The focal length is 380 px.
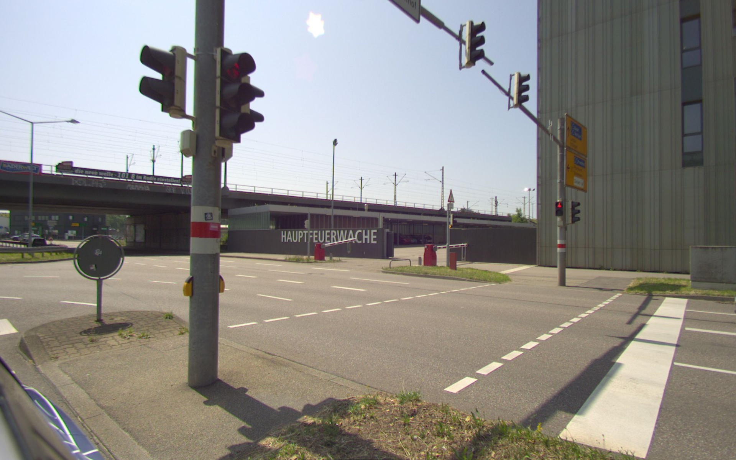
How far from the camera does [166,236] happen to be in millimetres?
53196

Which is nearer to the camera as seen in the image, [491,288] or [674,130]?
[491,288]

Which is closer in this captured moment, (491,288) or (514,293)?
(514,293)

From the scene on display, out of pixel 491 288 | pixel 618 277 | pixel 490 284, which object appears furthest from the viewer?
pixel 618 277

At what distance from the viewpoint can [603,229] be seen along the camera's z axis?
19736mm

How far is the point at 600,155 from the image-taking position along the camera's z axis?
1988 centimetres

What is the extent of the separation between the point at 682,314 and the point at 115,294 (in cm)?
1352

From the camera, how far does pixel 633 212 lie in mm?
18934

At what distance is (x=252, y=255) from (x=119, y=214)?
29.6 metres

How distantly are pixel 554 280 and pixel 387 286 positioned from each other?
7.81 m

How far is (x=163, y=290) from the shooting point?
36.8 feet

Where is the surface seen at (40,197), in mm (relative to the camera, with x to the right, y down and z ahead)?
(-30307, -2811, 36001)

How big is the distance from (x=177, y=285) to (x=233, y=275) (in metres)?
4.47

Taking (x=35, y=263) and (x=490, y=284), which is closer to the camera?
(x=490, y=284)

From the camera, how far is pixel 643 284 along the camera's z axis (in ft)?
46.0

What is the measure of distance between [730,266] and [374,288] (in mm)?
10873

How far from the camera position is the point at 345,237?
30011mm

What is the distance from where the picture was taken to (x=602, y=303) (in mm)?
9826

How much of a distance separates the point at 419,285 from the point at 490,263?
11787 millimetres

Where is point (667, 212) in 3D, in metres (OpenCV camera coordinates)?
(14.40, -0.76, 18.06)

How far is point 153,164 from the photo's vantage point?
58558 millimetres

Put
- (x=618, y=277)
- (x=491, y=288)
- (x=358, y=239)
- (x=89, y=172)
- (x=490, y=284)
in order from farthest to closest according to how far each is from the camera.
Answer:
(x=89, y=172) → (x=358, y=239) → (x=618, y=277) → (x=490, y=284) → (x=491, y=288)

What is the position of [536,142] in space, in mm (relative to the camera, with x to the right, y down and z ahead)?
(9977, -4813, 21917)
